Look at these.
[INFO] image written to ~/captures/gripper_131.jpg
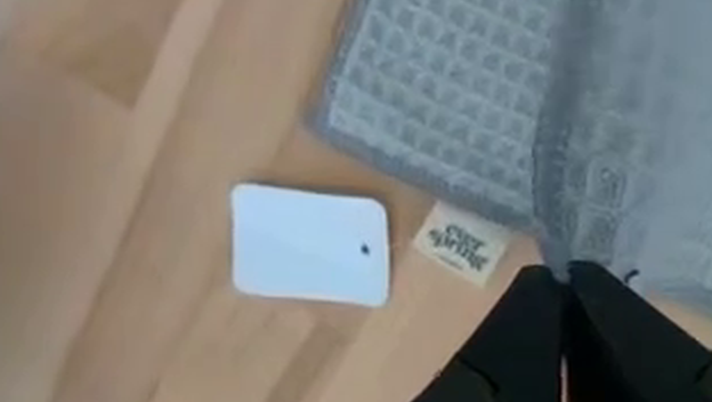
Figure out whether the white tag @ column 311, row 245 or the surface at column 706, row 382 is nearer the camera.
the surface at column 706, row 382

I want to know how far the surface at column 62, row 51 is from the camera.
23.7 cm

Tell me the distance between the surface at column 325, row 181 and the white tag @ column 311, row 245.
2.0 cm

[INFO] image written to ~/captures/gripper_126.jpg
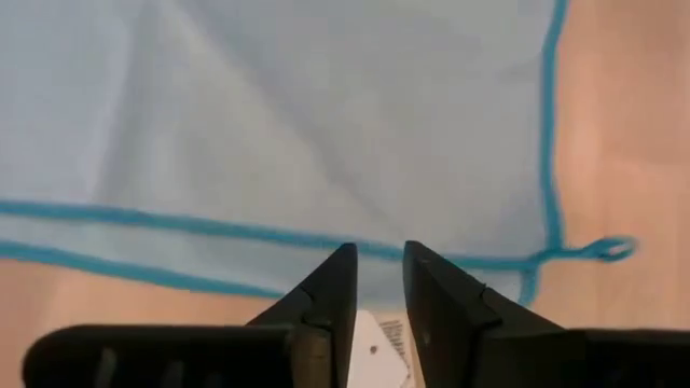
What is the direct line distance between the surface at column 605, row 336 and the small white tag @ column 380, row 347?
12.4 cm

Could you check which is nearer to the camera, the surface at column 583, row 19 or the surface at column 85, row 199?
the surface at column 85, row 199

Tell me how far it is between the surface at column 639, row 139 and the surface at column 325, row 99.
16.2 cm

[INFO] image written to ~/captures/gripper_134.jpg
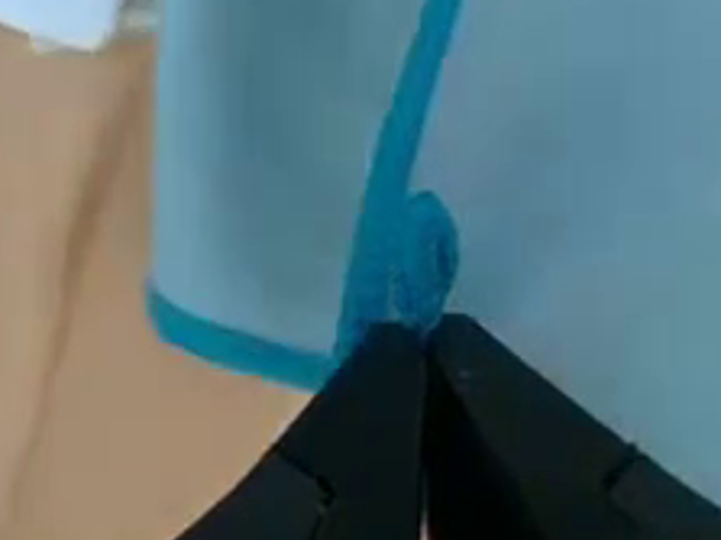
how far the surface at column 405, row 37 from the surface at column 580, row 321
6.3 cm

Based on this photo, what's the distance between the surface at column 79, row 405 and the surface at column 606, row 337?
10.7 cm

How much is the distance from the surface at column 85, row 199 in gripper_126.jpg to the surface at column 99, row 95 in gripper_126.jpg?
4.8 cm

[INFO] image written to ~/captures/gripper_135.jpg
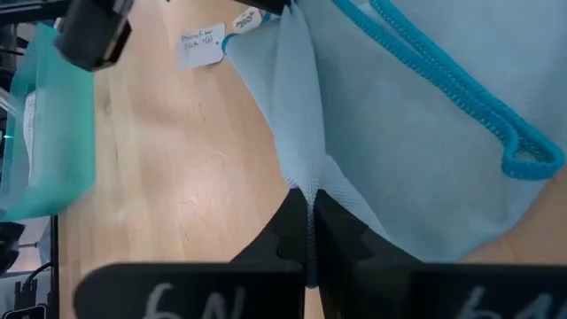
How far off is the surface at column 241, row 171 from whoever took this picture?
21.0 cm

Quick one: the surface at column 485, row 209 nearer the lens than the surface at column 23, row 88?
yes

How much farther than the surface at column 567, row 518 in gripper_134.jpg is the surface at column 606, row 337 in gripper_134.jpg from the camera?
13.5 cm

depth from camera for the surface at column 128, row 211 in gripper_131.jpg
24.0 cm

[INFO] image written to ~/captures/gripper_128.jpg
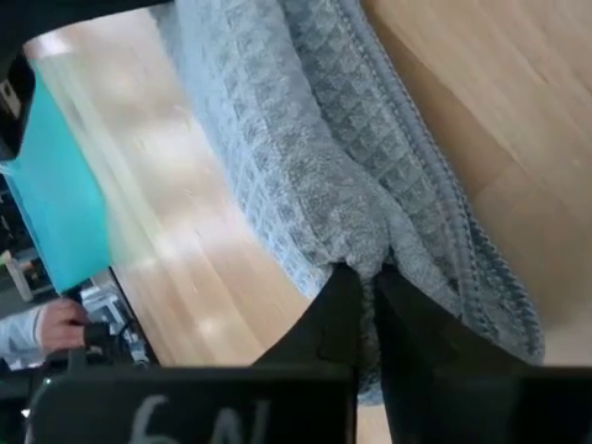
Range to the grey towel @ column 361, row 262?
10.0 cm

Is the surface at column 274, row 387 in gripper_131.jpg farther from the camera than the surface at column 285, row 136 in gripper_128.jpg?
yes

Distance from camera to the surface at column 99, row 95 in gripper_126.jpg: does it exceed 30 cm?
no

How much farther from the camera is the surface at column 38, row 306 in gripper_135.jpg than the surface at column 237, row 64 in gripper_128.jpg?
29.0 cm

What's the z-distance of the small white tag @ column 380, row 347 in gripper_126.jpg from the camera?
14.7 cm

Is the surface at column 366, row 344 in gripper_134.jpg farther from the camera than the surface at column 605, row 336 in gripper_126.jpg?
yes

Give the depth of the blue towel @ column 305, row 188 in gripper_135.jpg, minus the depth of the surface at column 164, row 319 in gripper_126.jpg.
-3.5 cm

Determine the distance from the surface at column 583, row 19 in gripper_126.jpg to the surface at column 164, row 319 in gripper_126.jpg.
25.4 cm

